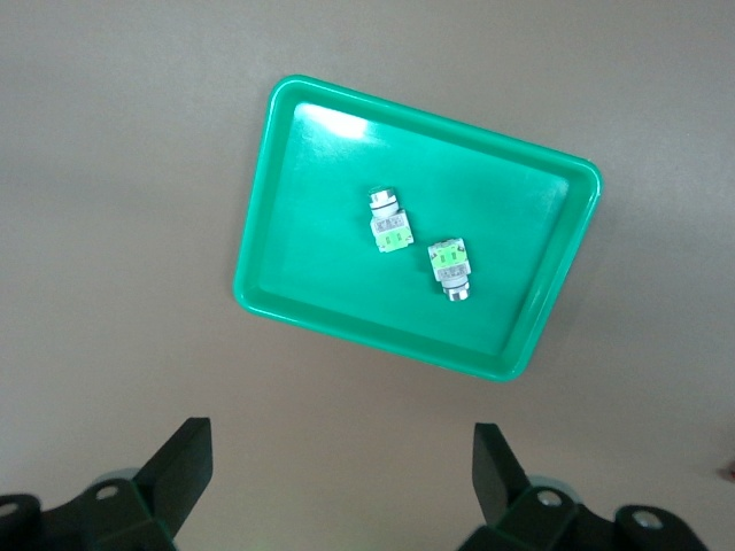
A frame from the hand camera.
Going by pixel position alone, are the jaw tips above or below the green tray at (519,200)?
Below
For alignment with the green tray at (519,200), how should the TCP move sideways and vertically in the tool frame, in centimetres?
Right by 16.6 cm; up by 12.0 cm
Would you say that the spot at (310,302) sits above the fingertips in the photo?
Yes
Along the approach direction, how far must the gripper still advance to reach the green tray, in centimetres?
31.6 cm
